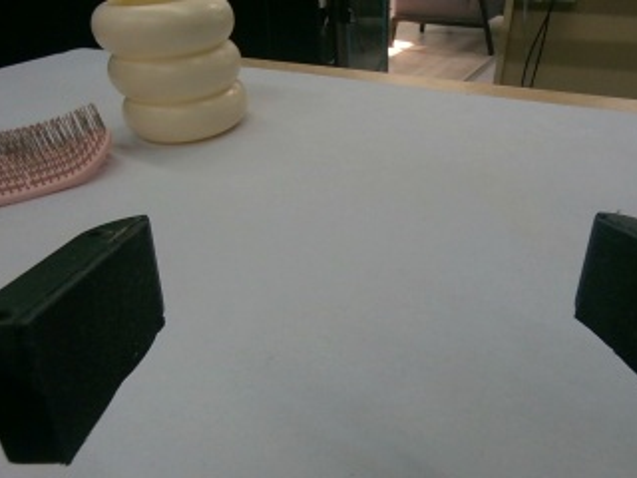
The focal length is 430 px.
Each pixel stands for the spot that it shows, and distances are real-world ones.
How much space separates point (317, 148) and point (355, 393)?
21.4 centimetres

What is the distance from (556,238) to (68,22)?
1.46 m

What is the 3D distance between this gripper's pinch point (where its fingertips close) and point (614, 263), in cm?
5.3

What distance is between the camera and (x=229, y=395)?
0.16 metres

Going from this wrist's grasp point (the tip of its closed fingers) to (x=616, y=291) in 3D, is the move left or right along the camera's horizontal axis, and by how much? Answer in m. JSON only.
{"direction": "right", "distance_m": 0.043}

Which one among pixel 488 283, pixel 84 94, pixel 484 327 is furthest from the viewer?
pixel 84 94

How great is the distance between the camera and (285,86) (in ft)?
1.50

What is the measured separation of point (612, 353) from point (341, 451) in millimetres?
109

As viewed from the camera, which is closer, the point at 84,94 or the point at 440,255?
the point at 440,255

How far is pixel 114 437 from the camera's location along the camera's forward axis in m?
0.15

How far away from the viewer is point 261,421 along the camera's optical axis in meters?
0.15

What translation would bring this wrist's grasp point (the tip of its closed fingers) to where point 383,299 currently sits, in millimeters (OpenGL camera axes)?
(15, -21, -82)

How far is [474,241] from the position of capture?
0.726 feet

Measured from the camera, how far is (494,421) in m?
0.14

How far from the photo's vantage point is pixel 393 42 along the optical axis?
141.01 inches

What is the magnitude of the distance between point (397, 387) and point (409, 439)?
0.065 ft

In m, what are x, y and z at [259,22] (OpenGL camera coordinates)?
(-0.184, 0.683, -1.371)

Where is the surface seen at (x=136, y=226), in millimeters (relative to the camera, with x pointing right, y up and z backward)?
(-35, 3, -86)

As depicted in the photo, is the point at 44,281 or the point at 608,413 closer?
the point at 44,281

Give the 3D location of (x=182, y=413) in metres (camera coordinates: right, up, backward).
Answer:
(-0.049, -0.063, -0.157)

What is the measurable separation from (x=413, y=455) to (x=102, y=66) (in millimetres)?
610

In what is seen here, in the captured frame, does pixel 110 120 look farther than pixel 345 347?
Yes

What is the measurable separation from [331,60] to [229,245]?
160.3 centimetres

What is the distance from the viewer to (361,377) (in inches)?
6.39

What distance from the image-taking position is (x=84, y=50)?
662 millimetres

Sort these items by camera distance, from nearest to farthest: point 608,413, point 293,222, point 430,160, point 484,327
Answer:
point 608,413
point 484,327
point 293,222
point 430,160

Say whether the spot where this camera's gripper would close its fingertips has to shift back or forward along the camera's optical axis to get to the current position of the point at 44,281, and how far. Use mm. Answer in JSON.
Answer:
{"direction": "back", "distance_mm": 45}
